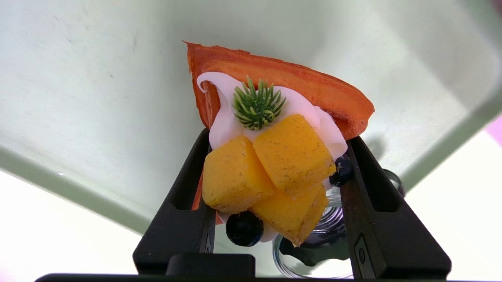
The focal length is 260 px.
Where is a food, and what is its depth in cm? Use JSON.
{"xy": [281, 120], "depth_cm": 8.9}
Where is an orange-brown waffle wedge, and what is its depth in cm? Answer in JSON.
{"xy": [330, 93], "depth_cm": 10.3}
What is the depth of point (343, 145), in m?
0.099
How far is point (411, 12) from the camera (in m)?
0.157
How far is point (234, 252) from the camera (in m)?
0.235
